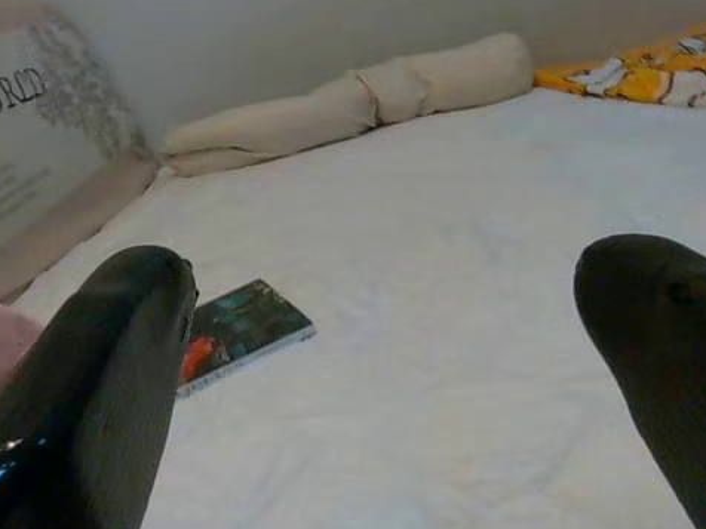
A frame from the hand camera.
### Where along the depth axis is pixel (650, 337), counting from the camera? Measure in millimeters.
It's roughly 85 mm from the lens.

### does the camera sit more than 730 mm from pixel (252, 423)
Nope.

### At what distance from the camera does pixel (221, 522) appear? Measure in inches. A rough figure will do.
Pixel (221, 522) sits about 15 in away.

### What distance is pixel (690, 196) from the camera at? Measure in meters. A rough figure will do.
It's roughly 0.65 m from the lens.

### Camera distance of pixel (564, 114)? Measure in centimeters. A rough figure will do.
It's 105 cm away.

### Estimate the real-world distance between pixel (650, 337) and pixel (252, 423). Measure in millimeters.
They're about 420 mm apart.

